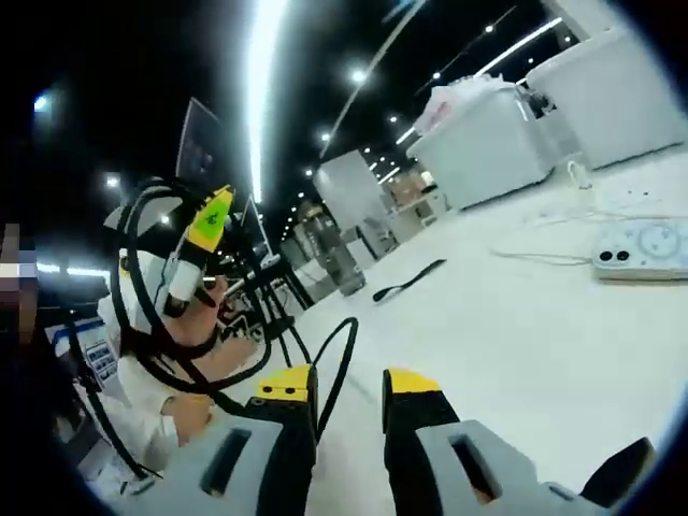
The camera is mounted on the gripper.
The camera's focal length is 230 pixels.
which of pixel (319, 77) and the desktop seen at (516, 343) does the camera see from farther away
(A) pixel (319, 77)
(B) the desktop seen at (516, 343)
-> A
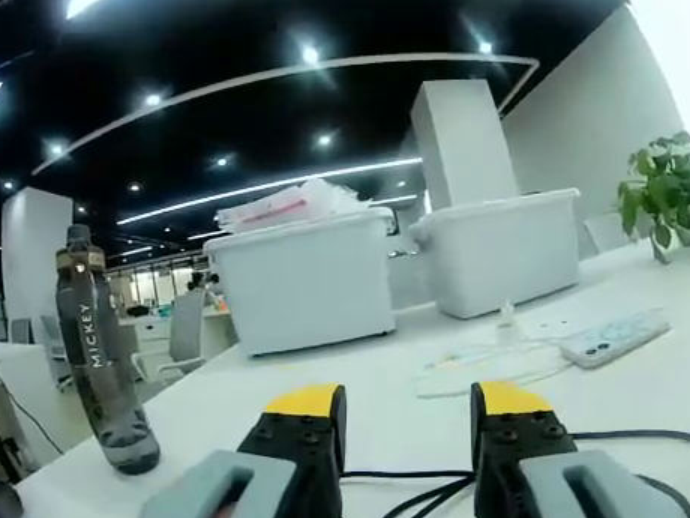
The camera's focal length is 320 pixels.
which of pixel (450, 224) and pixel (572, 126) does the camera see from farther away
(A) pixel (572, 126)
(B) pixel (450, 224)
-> A
